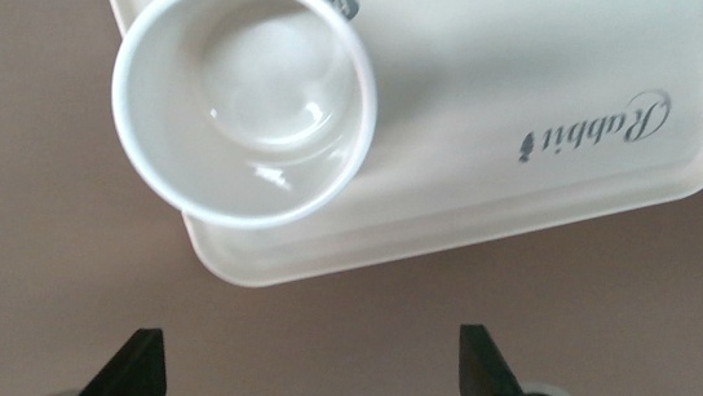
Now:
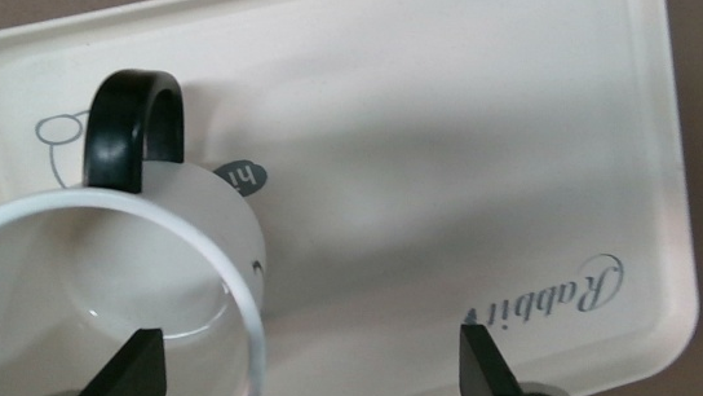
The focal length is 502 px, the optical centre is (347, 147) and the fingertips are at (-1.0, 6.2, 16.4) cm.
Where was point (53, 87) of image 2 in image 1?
out of view
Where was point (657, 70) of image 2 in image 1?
out of view
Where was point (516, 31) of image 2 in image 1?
out of view
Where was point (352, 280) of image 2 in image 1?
[427, 101]
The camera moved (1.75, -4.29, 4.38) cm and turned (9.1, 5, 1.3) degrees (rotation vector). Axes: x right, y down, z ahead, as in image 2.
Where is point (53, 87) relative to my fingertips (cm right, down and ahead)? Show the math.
In image 1: out of view, so can't triangulate
Estimated depth ≈ 20.4 cm
Right of the camera = (x - centre x) × depth / focal length = (53 - 347) × 20.4 / 502 = -11.9 cm
Down from the camera = (y - centre y) × depth / focal length = (87 - 147) × 20.4 / 502 = -2.4 cm
Offset = (right, down, depth) - fingertips = (-11.9, -2.4, 20.4) - (-1.0, 6.2, 16.4) = (-10.9, -8.6, 4.0) cm
Is that point where the fingertips would close? no
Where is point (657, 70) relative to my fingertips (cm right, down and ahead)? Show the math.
In image 1: out of view, so can't triangulate
Estimated depth ≈ 22.9 cm
Right of the camera ≈ 14.3 cm
Down from the camera ≈ -3.6 cm
Offset = (right, down, depth) - fingertips = (14.3, -3.6, 22.9) - (-1.0, 6.2, 16.4) = (15.3, -9.8, 6.5) cm
Is that point where the fingertips would close? no
